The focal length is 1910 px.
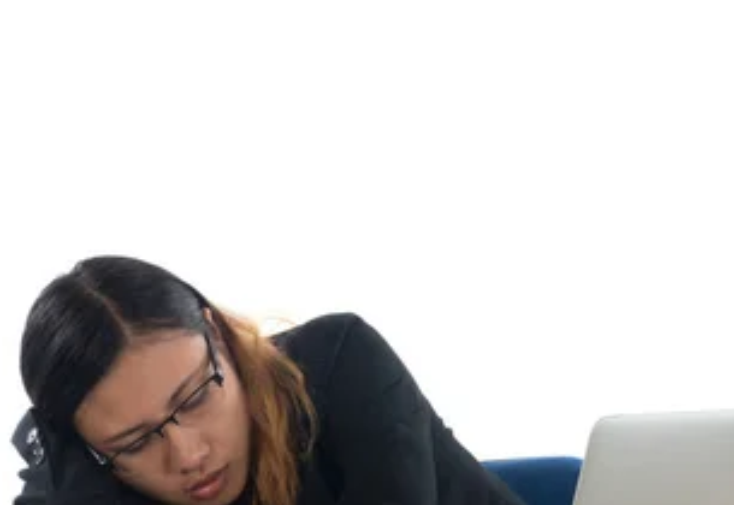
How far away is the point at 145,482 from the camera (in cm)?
271

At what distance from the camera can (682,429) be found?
2064 mm

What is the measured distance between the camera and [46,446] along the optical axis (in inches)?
110

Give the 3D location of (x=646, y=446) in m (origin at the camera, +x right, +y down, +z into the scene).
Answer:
(0.30, 0.21, 2.05)

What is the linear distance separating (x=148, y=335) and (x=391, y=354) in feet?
1.33

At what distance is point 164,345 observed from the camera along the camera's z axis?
2.64 meters

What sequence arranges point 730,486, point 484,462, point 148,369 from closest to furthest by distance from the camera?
point 730,486, point 148,369, point 484,462

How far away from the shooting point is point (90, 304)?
266cm

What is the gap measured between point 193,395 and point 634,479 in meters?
0.79

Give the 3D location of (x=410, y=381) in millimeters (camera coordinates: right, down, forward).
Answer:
(65, 193, 2862)

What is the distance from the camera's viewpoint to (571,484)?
3328 mm

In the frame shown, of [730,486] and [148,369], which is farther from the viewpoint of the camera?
[148,369]

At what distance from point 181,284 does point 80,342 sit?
0.20 m

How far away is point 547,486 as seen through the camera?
333 centimetres

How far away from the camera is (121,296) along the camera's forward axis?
2.68m

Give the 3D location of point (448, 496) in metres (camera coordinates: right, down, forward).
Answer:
(0.13, 0.38, 3.00)

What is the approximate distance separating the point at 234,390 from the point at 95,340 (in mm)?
222

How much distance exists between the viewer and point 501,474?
335 cm

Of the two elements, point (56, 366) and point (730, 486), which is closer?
point (730, 486)

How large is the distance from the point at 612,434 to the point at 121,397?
0.85 metres

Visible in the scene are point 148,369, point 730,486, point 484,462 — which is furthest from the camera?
point 484,462

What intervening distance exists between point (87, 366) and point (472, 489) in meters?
0.72
